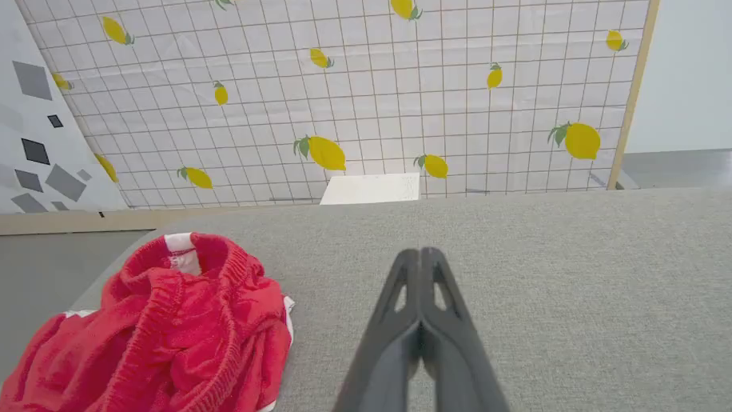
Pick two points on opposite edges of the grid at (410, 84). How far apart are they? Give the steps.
Actual span ≈ 121.2 cm
Endpoints: (72, 84), (630, 84)
Span in pixels = 630 - 72 = 558 px
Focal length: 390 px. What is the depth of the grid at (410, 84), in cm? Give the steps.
Distance = focal length · actual span / span in pixels = 390 · 121.2 / 558 = 84.7 cm
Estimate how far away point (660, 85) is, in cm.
97.3
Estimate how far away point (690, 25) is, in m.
0.891
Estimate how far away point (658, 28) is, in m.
0.897
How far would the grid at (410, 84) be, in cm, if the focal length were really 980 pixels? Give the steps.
Distance = focal length · actual span / span in pixels = 980 · 121.2 / 558 = 212.9 cm
